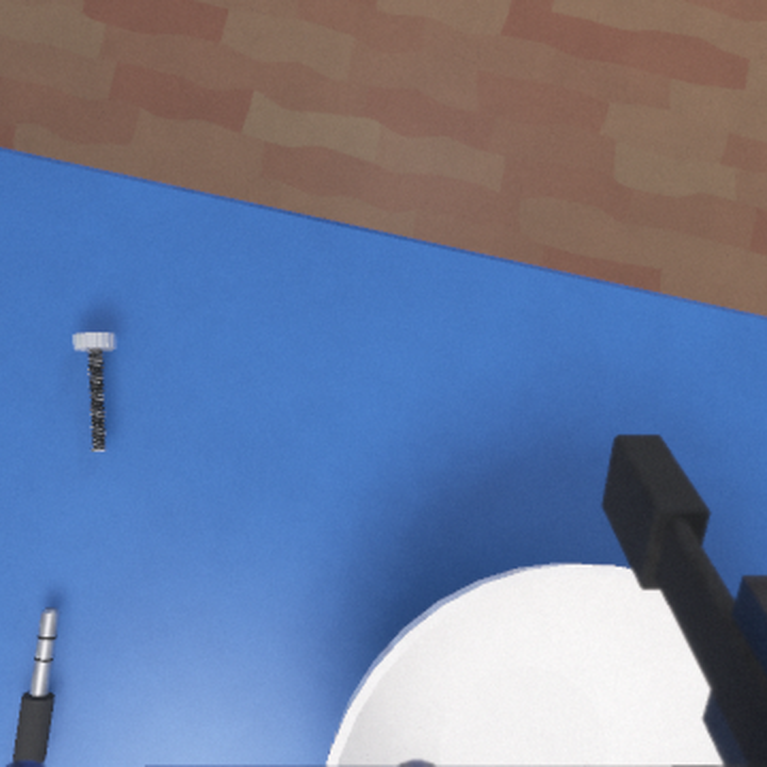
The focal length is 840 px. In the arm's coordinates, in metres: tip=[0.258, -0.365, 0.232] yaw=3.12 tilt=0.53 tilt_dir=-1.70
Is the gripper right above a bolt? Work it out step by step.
Bolt: at (96, 390)
Going straight down, the gripper lands at: (282, 444)
Error right in the picture ~ -0.065 m
Error up in the picture ~ 0.020 m
Picture right, in the arm's axes = (cos(yaw), sin(yaw)) = (cos(3.12), sin(3.12)) = (-1.000, 0.022)
Picture up, in the arm's axes = (-sin(yaw), cos(yaw)) = (-0.022, -1.000)
Move = error right * picture right + error up * picture up = -0.065 * (-1.000, 0.022) + 0.020 * (-0.022, -1.000) = (0.065, -0.021) m
Target = tip + move = (0.258, -0.365) + (0.065, -0.021) = (0.323, -0.386) m
Length of the move = sqrt(0.065**2 + (-0.021)**2) = 0.068 m
Lined up (within 0.02 m)? 0.068 >= 0.02, so no
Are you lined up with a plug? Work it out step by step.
Plug: at (39, 695)
Going straight down, the gripper lands at: (282, 444)
Error right in the picture ~ -0.083 m
Error up in the picture ~ -0.086 m
Picture right, in the arm's axes = (cos(yaw), sin(yaw)) = (cos(3.12), sin(3.12)) = (-1.000, 0.022)
Picture up, in the arm's axes = (-sin(yaw), cos(yaw)) = (-0.022, -1.000)
Move = error right * picture right + error up * picture up = -0.083 * (-1.000, 0.022) + (-0.086) * (-0.022, -1.000) = (0.085, 0.084) m
Target = tip + move = (0.258, -0.365) + (0.085, 0.084) = (0.343, -0.281) m
Length of the move = sqrt(0.085**2 + 0.084**2) = 0.120 m
Lined up (within 0.02 m)? 0.120 >= 0.02, so no
